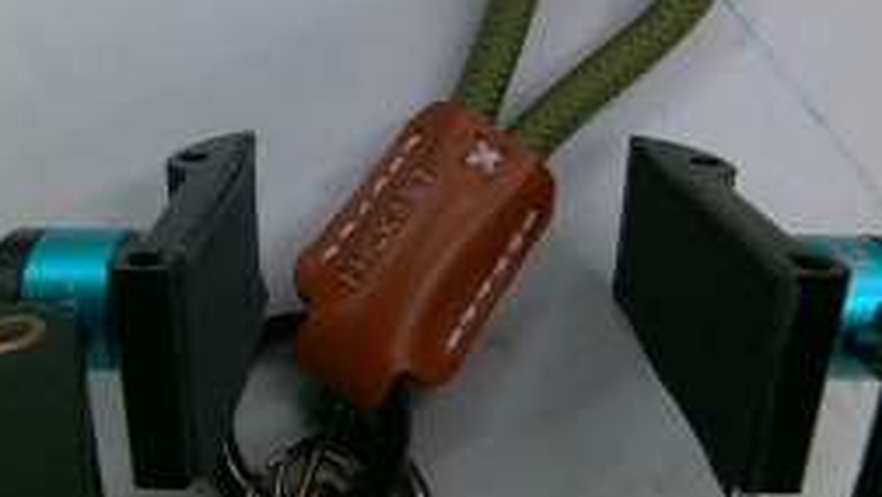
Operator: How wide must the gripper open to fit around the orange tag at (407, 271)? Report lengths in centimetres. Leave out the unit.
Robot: 2.3
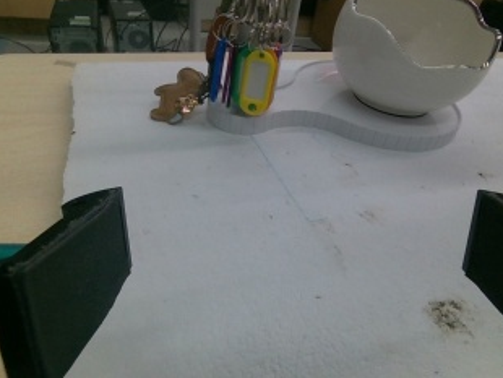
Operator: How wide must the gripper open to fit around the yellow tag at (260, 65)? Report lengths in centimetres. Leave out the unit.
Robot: 2.3
